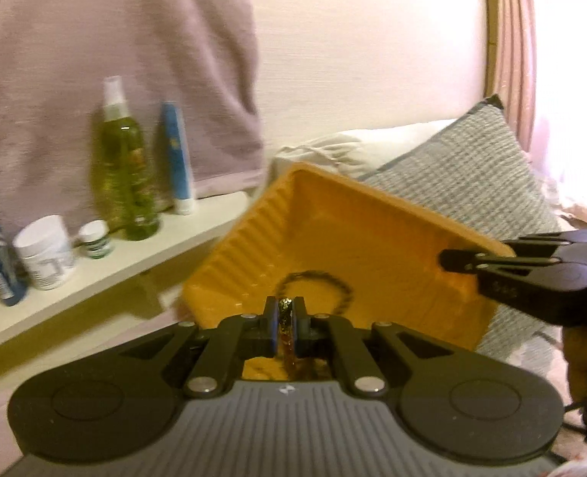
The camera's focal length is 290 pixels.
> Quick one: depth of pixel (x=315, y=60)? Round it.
Somewhere near 46 centimeters.
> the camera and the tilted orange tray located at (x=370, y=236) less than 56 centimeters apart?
Yes.
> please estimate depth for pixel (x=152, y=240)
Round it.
Roughly 29 centimeters.
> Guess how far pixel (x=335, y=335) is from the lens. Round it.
About 9 centimeters from the camera.
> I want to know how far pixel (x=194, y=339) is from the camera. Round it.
I'd estimate 8 centimeters.
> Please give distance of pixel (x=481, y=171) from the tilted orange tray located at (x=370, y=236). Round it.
Estimated: 20 centimeters.
